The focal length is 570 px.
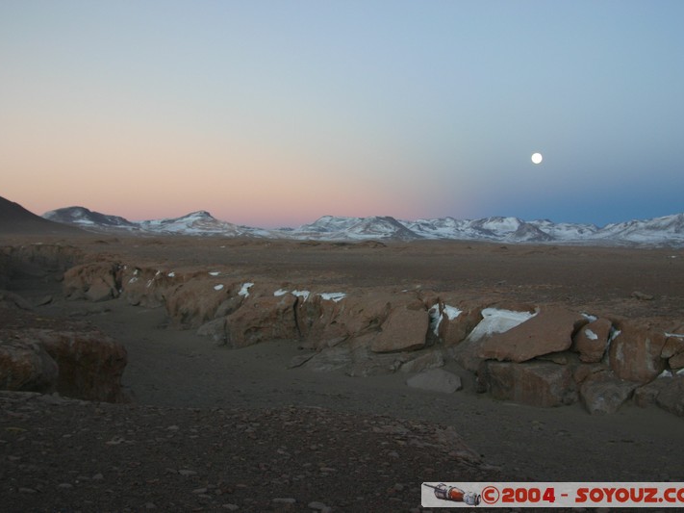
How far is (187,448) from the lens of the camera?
4.95m

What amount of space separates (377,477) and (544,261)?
1037 inches

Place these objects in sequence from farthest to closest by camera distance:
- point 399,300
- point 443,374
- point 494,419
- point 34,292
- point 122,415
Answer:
point 34,292, point 399,300, point 443,374, point 494,419, point 122,415

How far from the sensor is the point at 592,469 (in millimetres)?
6936

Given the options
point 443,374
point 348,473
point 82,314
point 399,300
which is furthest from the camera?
point 82,314

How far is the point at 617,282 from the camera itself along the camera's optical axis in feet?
53.2

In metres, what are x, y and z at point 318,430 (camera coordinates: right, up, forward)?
(-0.24, -1.78, 5.79)

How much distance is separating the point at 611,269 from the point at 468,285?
9.90m

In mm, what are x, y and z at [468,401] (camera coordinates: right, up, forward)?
(2277, -2609, 10211)

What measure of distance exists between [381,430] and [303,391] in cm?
547

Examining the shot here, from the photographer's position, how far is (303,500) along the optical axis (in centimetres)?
414

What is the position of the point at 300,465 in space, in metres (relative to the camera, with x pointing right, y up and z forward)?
(-0.35, -1.78, 4.82)

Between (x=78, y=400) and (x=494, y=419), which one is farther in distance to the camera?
(x=494, y=419)

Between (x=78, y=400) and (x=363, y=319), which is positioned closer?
(x=78, y=400)

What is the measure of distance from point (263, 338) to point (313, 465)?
35.7ft

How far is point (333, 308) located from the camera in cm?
1518

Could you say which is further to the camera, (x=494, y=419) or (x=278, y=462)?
(x=494, y=419)

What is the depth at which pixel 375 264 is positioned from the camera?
26489mm

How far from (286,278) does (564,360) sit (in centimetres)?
1082

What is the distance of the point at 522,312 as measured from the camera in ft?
38.1

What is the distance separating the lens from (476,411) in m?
9.59

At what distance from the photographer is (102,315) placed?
22.3 meters

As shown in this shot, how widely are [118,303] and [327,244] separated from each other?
91.0ft
